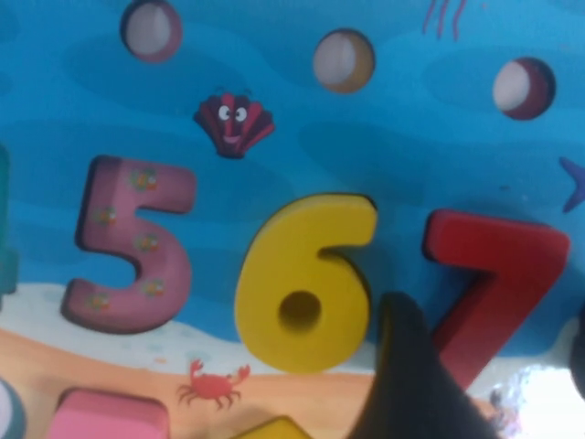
In the real scene, point (43, 405) and point (366, 164) are separated by 0.098 m, point to point.
The depth at point (522, 112) is 0.120 m.
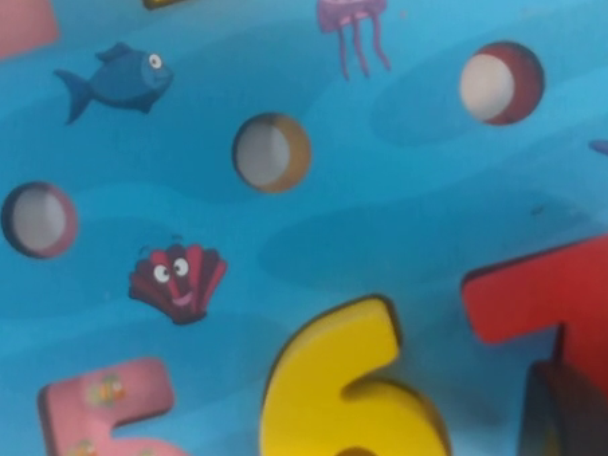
In the real scene, point (463, 43) and point (258, 346) are separated by 0.054 m, point to point.
The depth at point (550, 89) is 0.117 m.
